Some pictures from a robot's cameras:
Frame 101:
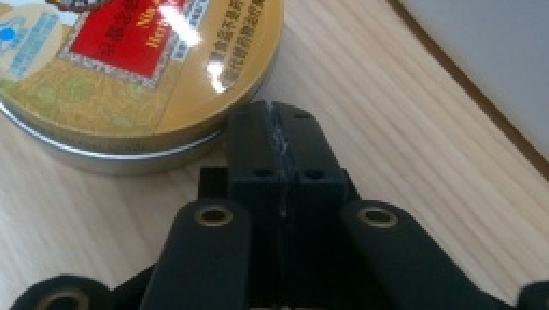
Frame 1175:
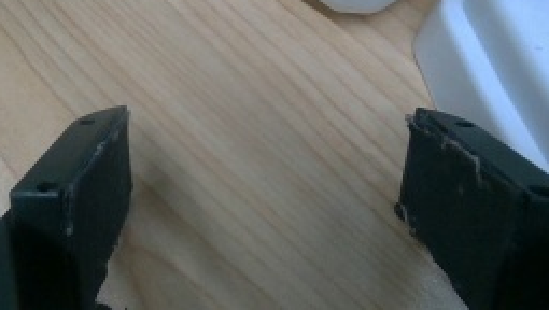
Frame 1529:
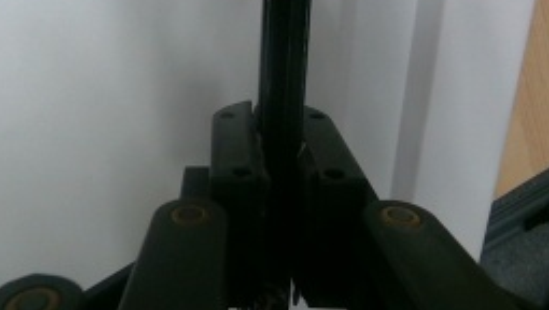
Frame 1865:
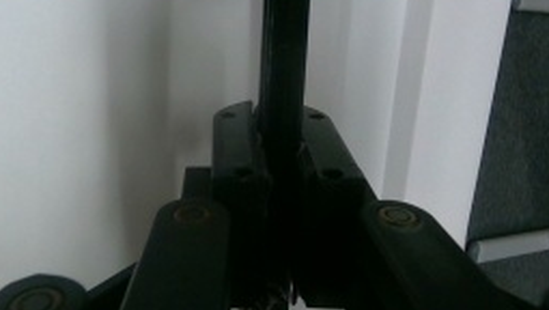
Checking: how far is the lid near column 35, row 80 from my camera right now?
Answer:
0.158 m
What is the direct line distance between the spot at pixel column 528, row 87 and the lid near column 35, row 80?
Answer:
1.507 m
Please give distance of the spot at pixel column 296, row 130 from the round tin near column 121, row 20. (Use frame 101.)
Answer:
0.044 m
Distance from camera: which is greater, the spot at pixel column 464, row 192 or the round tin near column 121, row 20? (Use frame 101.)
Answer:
the spot at pixel column 464, row 192
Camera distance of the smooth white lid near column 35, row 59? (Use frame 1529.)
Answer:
0.128 m
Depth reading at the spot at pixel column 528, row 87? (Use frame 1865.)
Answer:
1.418 m
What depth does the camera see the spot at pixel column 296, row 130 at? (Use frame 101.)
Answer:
0.089 m
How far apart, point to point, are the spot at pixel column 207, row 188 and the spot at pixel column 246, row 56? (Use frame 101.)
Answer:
0.030 m
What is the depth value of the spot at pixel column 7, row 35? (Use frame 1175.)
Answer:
0.121 m
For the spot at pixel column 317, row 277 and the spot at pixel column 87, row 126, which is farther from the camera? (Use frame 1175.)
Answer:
the spot at pixel column 317, row 277
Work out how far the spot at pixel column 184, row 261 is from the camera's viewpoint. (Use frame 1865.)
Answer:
0.064 m
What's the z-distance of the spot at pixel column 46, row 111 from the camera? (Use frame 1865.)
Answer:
0.163 m
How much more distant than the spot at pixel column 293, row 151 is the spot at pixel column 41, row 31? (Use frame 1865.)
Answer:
0.063 m
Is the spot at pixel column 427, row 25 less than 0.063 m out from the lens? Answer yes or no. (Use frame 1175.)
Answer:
no
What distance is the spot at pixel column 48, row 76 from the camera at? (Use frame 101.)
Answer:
0.089 m
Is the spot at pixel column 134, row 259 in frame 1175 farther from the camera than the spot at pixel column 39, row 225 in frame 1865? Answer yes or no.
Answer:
no
